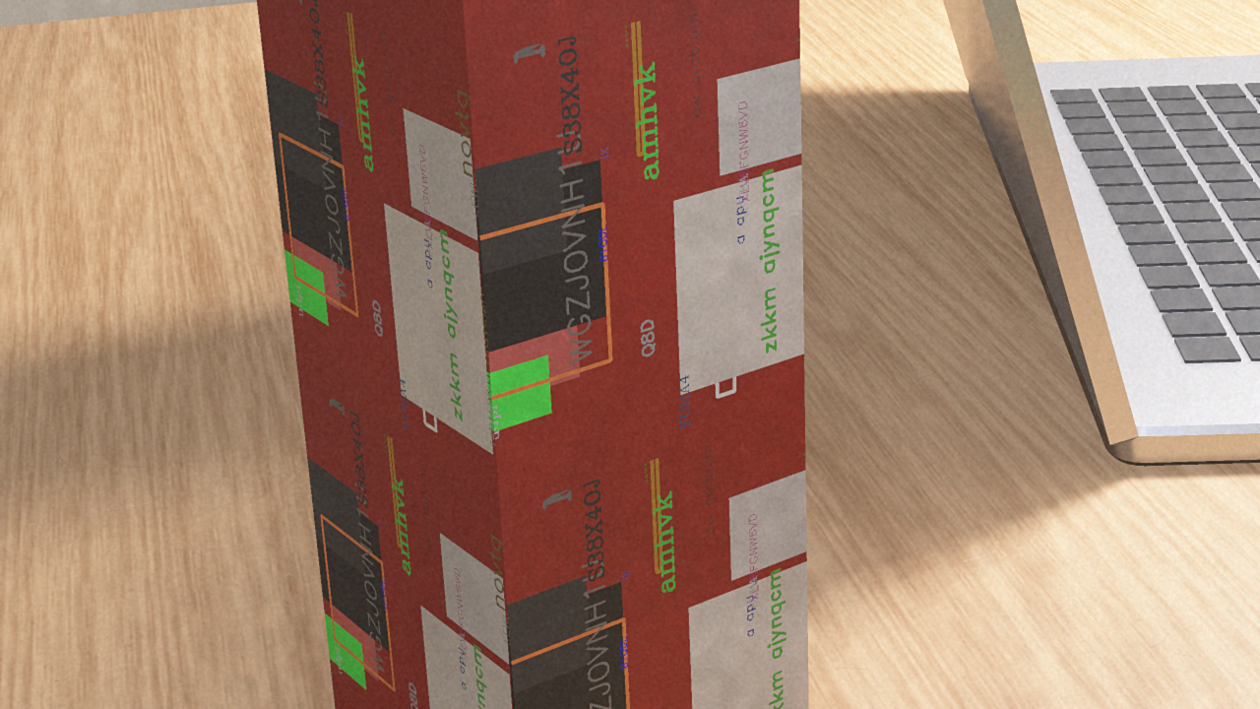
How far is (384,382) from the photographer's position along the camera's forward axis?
414mm

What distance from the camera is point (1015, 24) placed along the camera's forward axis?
1.886ft

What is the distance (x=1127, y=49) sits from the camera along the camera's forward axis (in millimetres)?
989

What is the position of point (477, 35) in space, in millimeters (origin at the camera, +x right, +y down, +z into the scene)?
(-24, -50, 357)

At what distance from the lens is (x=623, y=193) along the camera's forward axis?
38.3 centimetres

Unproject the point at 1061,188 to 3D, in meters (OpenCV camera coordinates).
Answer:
(0.112, -0.043, 0.592)

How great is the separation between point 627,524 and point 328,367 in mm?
69

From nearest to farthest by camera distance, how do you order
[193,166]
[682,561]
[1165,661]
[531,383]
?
[531,383]
[682,561]
[1165,661]
[193,166]

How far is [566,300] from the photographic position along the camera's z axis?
38.3 centimetres

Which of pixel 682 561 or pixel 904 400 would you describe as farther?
pixel 904 400

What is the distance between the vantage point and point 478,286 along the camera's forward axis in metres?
0.37

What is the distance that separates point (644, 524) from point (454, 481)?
0.116 ft

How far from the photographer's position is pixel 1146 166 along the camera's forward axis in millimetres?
814

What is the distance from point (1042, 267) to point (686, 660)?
32.9cm

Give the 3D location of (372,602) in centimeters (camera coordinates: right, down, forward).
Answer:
(-5.0, 4.8, 44.6)

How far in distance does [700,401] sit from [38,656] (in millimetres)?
227

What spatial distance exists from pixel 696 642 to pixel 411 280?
8.9 cm

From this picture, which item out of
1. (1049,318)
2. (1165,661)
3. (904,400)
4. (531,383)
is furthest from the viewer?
(1049,318)

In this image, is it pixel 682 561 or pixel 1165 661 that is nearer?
pixel 682 561

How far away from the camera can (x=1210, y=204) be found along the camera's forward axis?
2.539 ft

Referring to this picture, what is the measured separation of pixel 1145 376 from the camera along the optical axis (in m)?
0.65

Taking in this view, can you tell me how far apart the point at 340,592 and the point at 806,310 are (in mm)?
308

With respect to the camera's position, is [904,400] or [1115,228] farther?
[1115,228]
